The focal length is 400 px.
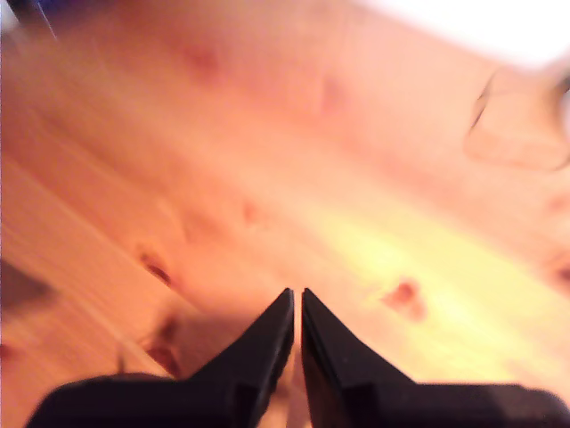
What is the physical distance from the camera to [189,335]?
31.6 cm

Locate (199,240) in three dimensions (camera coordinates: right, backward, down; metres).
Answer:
(-0.080, -0.356, 0.023)

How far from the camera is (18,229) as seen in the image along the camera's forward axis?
1.188 feet

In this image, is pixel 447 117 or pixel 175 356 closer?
pixel 175 356

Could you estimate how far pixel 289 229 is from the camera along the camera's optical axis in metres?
0.361

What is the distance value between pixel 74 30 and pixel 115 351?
39.5cm

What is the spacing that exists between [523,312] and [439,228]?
91 millimetres

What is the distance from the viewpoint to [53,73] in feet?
1.497

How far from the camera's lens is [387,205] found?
0.372 m

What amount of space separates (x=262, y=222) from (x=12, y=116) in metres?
0.294

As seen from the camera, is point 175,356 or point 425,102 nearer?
point 175,356

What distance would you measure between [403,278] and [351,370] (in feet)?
0.884

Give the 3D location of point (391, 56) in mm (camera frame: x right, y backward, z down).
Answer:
(115, -465, -180)

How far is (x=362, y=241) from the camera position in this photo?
35.5cm

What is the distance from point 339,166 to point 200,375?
33.0 cm

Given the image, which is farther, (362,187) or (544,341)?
(362,187)

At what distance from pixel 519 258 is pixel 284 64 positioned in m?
0.311

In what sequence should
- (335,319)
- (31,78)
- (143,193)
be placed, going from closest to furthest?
(335,319) → (143,193) → (31,78)

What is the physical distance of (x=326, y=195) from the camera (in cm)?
37.8

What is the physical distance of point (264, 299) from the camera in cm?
33.0

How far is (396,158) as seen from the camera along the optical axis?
398 mm

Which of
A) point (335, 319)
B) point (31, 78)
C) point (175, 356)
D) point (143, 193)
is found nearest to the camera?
point (335, 319)

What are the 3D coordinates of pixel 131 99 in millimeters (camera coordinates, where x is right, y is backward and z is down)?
(-171, -437, -123)
